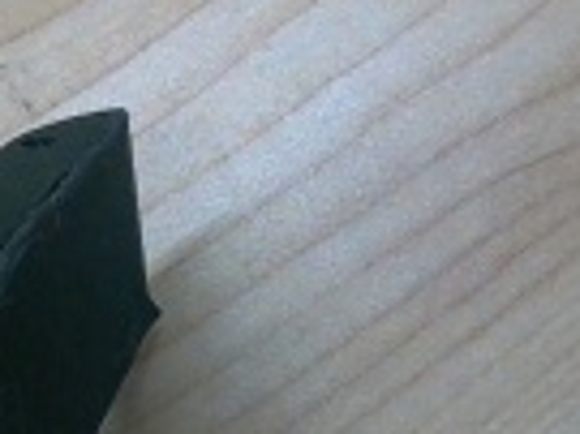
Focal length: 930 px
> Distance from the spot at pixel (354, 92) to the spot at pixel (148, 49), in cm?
2.7 cm
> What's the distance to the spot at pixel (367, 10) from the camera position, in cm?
11.9 cm
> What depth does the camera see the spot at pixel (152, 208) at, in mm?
111 mm
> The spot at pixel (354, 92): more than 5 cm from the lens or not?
yes
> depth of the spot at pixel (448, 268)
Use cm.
10.4 cm
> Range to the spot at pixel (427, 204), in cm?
10.8 cm
